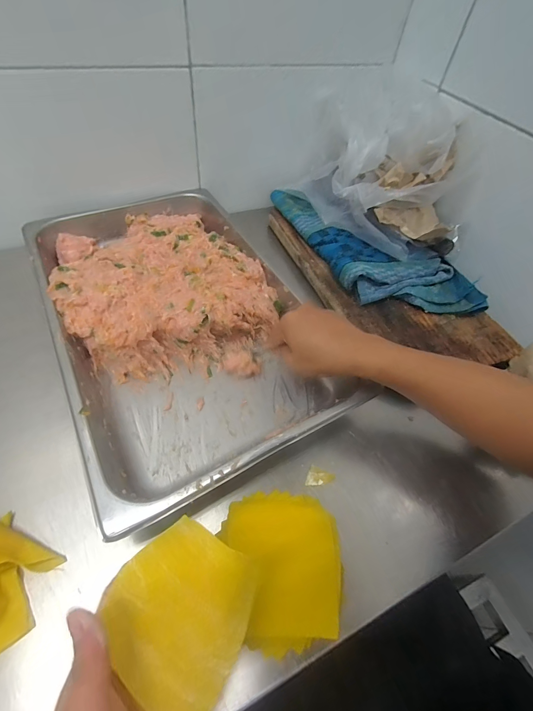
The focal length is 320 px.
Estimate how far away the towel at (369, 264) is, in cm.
56.6
